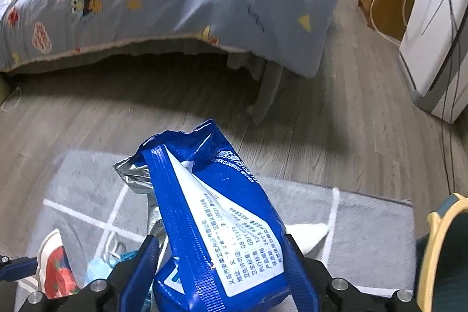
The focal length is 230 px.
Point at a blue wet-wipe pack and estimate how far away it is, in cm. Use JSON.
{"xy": [219, 277], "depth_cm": 9.4}
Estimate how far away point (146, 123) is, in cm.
63.7
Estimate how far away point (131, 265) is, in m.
0.087
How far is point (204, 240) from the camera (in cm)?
10.4
